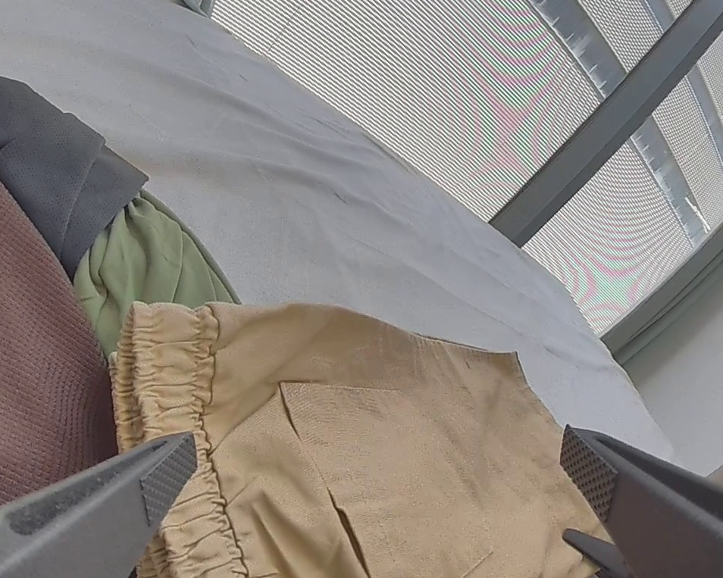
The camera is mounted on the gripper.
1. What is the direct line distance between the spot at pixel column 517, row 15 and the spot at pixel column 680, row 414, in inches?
76.7 in
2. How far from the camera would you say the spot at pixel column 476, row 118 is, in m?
1.221 m
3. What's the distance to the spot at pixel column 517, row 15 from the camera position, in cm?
99.0 cm
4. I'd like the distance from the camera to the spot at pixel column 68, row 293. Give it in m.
0.145 m
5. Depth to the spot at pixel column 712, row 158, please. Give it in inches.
52.1 in
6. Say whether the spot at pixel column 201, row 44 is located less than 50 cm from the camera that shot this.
No
